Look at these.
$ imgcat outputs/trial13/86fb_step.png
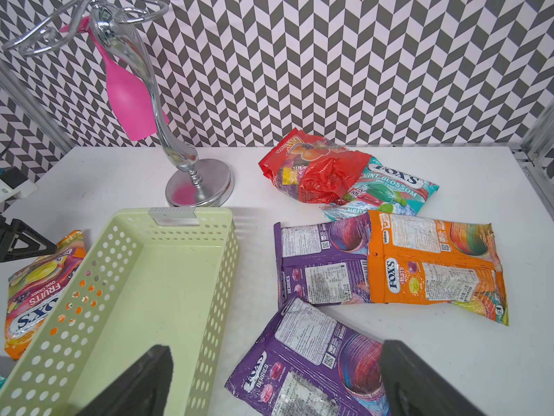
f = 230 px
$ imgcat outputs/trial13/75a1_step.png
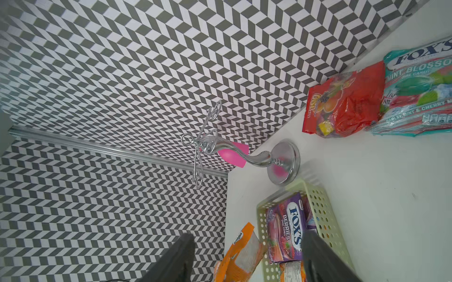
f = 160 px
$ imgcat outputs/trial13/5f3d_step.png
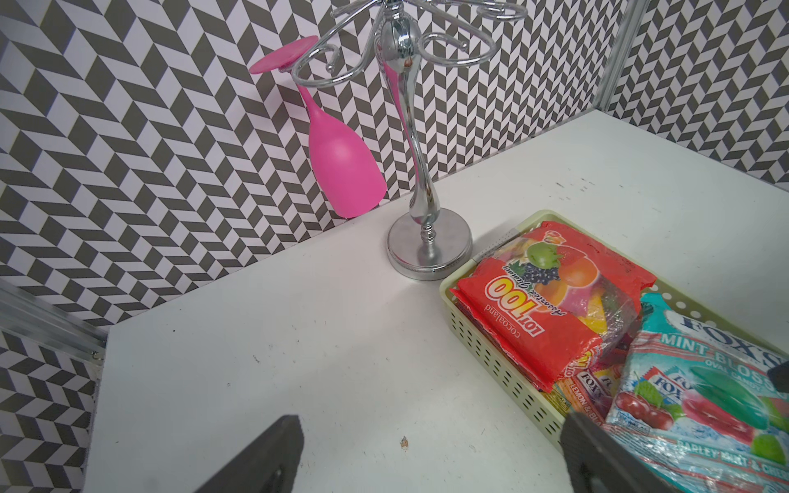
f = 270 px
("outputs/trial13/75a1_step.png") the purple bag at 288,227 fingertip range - 0.337 metres.
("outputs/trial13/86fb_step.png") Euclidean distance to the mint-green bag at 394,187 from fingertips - 0.403 metres.
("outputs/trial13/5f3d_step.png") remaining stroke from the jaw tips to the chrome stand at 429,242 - 0.362 metres.
